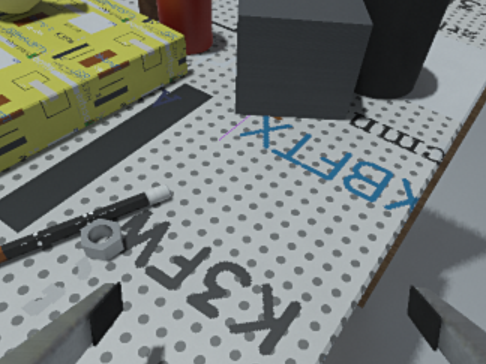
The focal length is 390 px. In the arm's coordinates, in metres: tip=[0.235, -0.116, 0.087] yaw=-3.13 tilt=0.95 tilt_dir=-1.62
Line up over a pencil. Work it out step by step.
Pencil: pixel (30, 241)
Spot straight below the gripper: (255, 350)
Error right in the picture ≈ -0.099 m
Error up in the picture ≈ 0.041 m
Picture right, in the arm's axes = (cos(yaw), sin(yaw)) = (cos(-3.13), sin(-3.13)) = (-1.000, -0.012)
Picture up, in the arm's axes = (-sin(yaw), cos(yaw)) = (0.012, -1.000)
Move = error right * picture right + error up * picture up = -0.099 * (-1.000, -0.012) + 0.041 * (0.012, -1.000) = (0.099, -0.040) m
Goal = tip + move = (0.235, -0.116) + (0.099, -0.040) = (0.334, -0.156) m
Length of the move = sqrt(0.099^2 + (-0.040)^2) = 0.107 m
Already lined up (within 0.02 m)? 0.107 >= 0.02, so no
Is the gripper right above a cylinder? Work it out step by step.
Cylinder: pixel (399, 21)
Spot straight below the gripper: (255, 350)
Error right in the picture ≈ 0.076 m
Error up in the picture ≈ 0.180 m
Picture right, in the arm's axes = (cos(yaw), sin(yaw)) = (cos(-3.13), sin(-3.13)) = (-1.000, -0.012)
Picture up, in the arm's axes = (-sin(yaw), cos(yaw)) = (0.012, -1.000)
Move = error right * picture right + error up * picture up = 0.076 * (-1.000, -0.012) + 0.180 * (0.012, -1.000) = (-0.074, -0.181) m
Goal = tip + move = (0.235, -0.116) + (-0.074, -0.181) = (0.161, -0.297) m
Length of the move = sqrt((-0.074)^2 + (-0.181)^2) = 0.196 m
Lined up (within 0.02 m)? 0.196 >= 0.02, so no
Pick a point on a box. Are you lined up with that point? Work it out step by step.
Box: pixel (8, 63)
Spot straight below the gripper: (255, 350)
Error right in the picture ≈ -0.141 m
Error up in the picture ≈ 0.146 m
Picture right, in the arm's axes = (cos(yaw), sin(yaw)) = (cos(-3.13), sin(-3.13)) = (-1.000, -0.012)
Picture up, in the arm's axes = (-sin(yaw), cos(yaw)) = (0.012, -1.000)
Move = error right * picture right + error up * picture up = -0.141 * (-1.000, -0.012) + 0.146 * (0.012, -1.000) = (0.143, -0.144) m
Goal = tip + move = (0.235, -0.116) + (0.143, -0.144) = (0.378, -0.260) m
Length of the move = sqrt(0.143^2 + (-0.144)^2) = 0.203 m
Lined up (within 0.02 m)? 0.203 >= 0.02, so no
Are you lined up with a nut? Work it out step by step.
Nut: pixel (98, 232)
Spot straight below the gripper: (255, 350)
Error right in the picture ≈ -0.073 m
Error up in the picture ≈ 0.050 m
Picture right, in the arm's axes = (cos(yaw), sin(yaw)) = (cos(-3.13), sin(-3.13)) = (-1.000, -0.012)
Picture up, in the arm's axes = (-sin(yaw), cos(yaw)) = (0.012, -1.000)
Move = error right * picture right + error up * picture up = -0.073 * (-1.000, -0.012) + 0.050 * (0.012, -1.000) = (0.074, -0.049) m
Goal = tip + move = (0.235, -0.116) + (0.074, -0.049) = (0.309, -0.165) m
Length of the move = sqrt(0.074^2 + (-0.049)^2) = 0.089 m
Lined up (within 0.02 m)? 0.089 >= 0.02, so no
